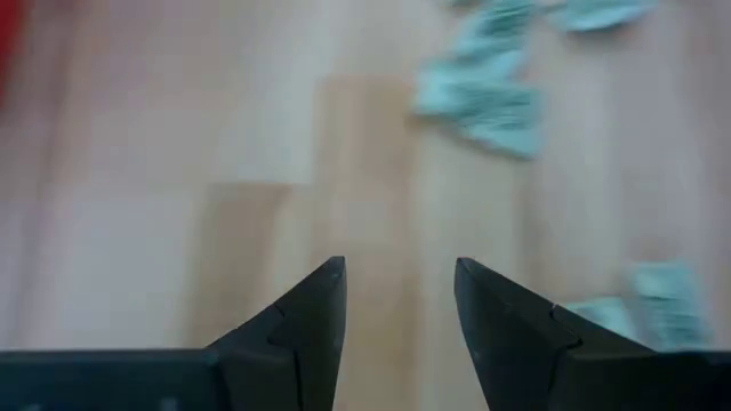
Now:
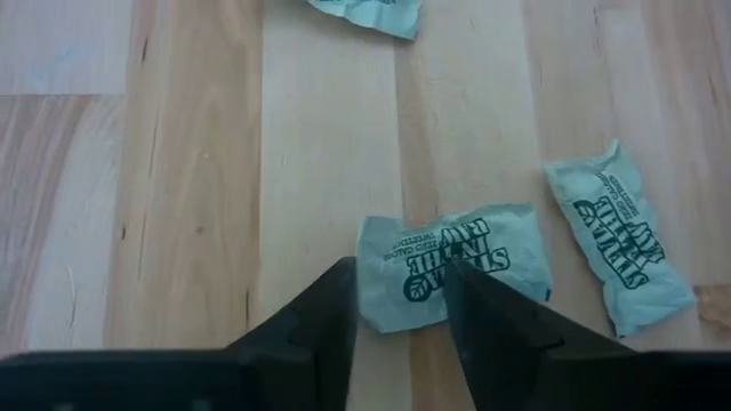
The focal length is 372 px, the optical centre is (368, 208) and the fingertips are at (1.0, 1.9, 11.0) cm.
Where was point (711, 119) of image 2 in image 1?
out of view
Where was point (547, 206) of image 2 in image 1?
[626, 297]
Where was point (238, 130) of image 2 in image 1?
[399, 221]
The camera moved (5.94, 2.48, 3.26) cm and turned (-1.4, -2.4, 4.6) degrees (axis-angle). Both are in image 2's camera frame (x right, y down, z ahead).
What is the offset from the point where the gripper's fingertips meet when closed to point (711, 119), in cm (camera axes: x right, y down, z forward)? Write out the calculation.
Match in image 1: out of view, so can't triangulate
Estimated depth ≈ 12.4 cm
Right of the camera ≈ 11.6 cm
Down from the camera ≈ -3.0 cm
Offset = (right, down, depth) - fingertips = (11.6, -3.0, 12.4) - (1.0, 1.9, 11.0) = (10.6, -4.9, 1.4) cm
If I closed now, would that point be between the fingertips? no
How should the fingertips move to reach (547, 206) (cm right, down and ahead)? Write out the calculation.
Match in image 1: (626, 297)
Lens distortion: small
With the camera's turn undone = (626, 297) rotated by (1.4, 2.4, -4.6) degrees = (655, 268)
Shift in x = 655 - 547 = 108 px
Pixels from centre = 655 - 368 = 287 px
Depth = (focal length × move right - pixels from centre × move ahead) / shift = (372 × 5.94 - 287 × 3.26) / 108 = (2209.68 - 935.62) / 108 = 1274.06 / 108 = 11.8 cm
Right of the camera = (x - centre x) × depth / focal length = (547 - 368) × 11.8 / 372 = 5.7 cm
Down from the camera = (y - centre y) × depth / focal length = (206 - 208) × 11.8 / 372 = -0.1 cm
Offset = (right, down, depth) - fingertips = (5.7, -0.1, 11.8) - (1.0, 1.9, 11.0) = (4.7, -2.0, 0.8) cm
If I closed now, would that point be between the fingertips? maybe
